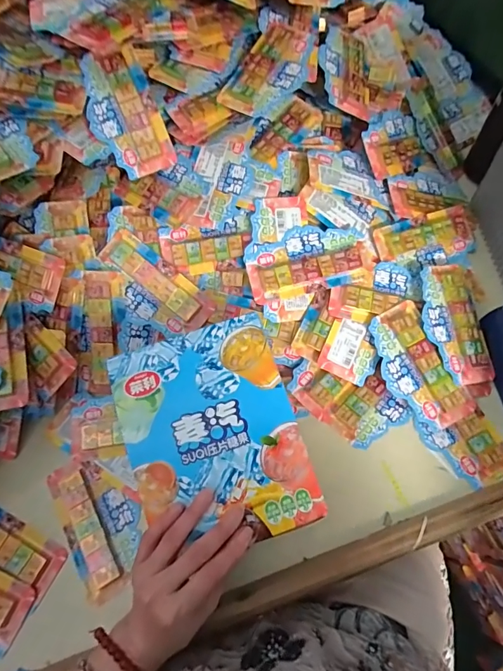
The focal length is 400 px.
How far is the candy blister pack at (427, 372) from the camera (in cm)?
45.7
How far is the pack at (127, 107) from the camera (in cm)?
46.2
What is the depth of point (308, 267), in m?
0.46
